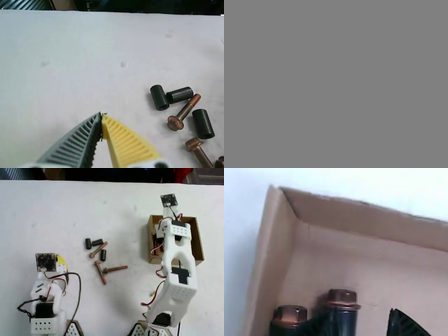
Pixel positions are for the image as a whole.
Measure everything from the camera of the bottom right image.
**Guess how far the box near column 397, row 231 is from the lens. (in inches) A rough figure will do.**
5 inches.

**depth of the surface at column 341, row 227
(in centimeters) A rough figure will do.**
15 centimeters.

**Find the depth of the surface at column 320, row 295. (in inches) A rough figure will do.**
6 inches.

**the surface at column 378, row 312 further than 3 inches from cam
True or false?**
True.

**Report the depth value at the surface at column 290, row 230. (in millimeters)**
140 millimeters.

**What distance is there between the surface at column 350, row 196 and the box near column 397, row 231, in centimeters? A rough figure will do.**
4 centimeters.

